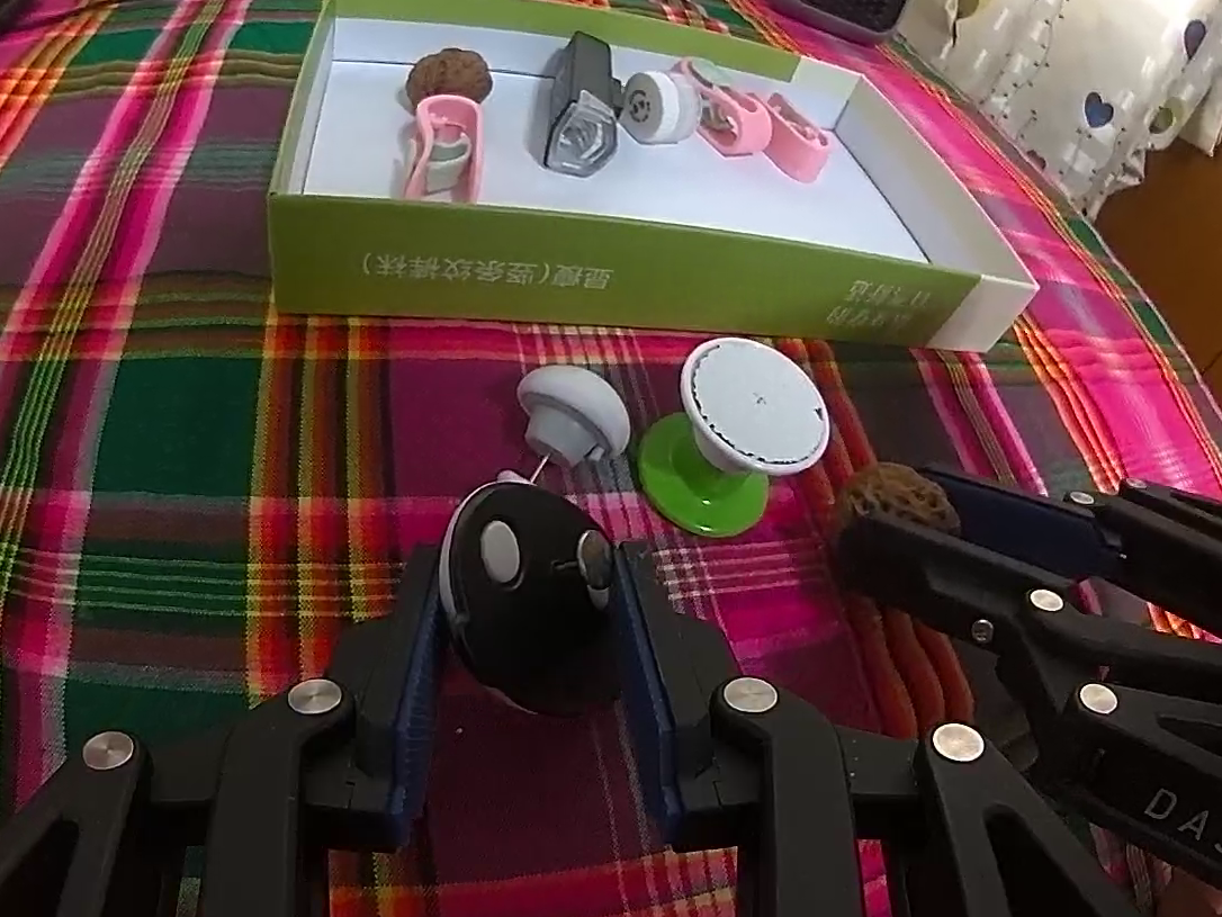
Operator: If the gripper fingers can only open to 4 centimeters, is the small white plug at 568,415 too wide to fit between them?
[a] Yes [b] No
Robot: b
Operator: Which vertical direction in the frame gets the black lamp at 583,117 over to the small white plug at 568,415?
[a] up [b] down
Robot: b
Operator: in the photo, does the walnut at 449,74 have to go down or up to get to the small white plug at 568,415?
[a] up [b] down
Robot: b
Operator: Image-space vertical direction needed to move the green box tray at 595,287 onto the walnut at 449,74: up or down?
[a] down [b] up
Robot: b
